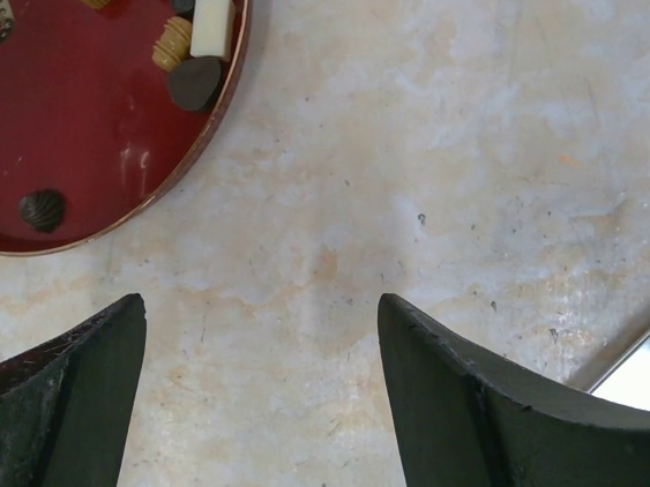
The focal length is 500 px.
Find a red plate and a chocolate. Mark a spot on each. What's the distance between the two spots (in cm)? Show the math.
Red plate: at (65, 122), depth ≈ 33.2 cm
Chocolate: at (42, 205), depth ≈ 31.7 cm
Offset across the image ≈ 5.7 cm
Depth offset = 33.2 - 31.7 = 1.5 cm
Total distance = √(offset across the image² + depth offset²) = √(5.7² + 1.5²) = 5.9 cm
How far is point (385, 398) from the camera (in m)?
0.263
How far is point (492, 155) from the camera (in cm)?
25.4
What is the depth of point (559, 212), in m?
0.243
